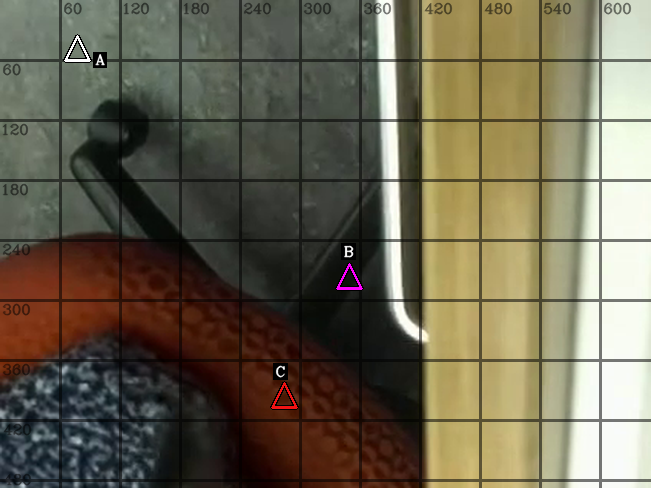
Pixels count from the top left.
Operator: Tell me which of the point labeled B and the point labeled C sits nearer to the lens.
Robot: Of the point labeled B and the point labeled C, nearest the camera position is the point labeled C.
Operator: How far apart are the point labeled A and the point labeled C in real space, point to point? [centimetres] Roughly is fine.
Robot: As the crow flies, the point labeled A to the point labeled C is 66 cm.
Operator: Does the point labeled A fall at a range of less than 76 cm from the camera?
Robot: Nope.
